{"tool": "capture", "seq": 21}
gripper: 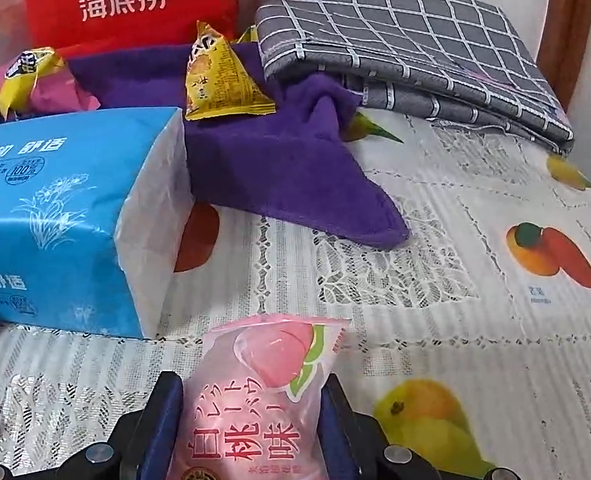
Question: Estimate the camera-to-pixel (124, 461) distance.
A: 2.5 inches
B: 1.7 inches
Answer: A: 2.5 inches

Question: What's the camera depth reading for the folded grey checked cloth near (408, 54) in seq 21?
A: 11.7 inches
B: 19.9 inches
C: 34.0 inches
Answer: A: 11.7 inches

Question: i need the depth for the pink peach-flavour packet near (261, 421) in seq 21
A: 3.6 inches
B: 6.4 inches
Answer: A: 3.6 inches

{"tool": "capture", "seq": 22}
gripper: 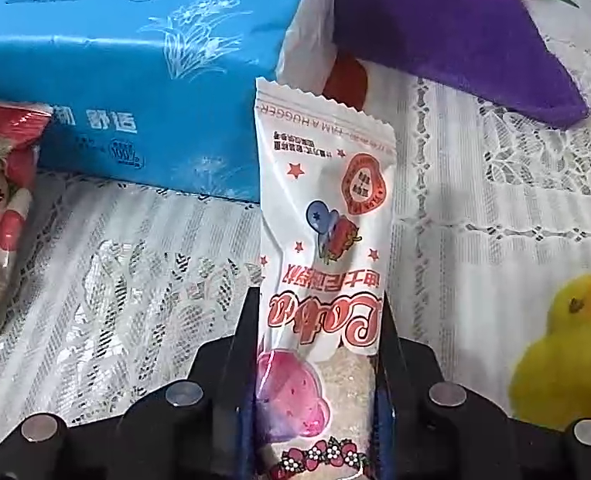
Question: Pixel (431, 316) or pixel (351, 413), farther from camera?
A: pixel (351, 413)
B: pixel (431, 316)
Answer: B: pixel (431, 316)

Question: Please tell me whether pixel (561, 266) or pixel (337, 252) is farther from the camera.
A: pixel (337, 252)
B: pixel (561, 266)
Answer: B: pixel (561, 266)

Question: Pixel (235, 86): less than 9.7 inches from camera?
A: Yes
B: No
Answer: A: Yes

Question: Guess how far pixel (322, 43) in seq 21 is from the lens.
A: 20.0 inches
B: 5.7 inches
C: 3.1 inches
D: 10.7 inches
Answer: D: 10.7 inches

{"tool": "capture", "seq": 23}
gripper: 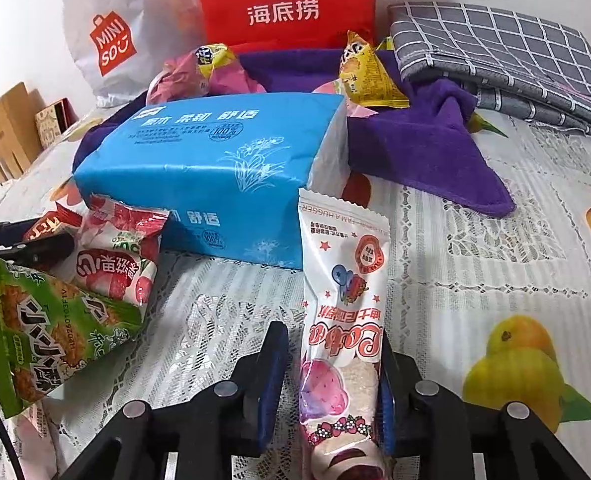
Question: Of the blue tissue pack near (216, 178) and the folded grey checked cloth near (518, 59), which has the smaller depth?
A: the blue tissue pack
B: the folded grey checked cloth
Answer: A: the blue tissue pack

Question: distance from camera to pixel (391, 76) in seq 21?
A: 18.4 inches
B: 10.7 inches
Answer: B: 10.7 inches

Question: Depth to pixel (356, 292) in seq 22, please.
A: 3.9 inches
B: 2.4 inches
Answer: A: 3.9 inches

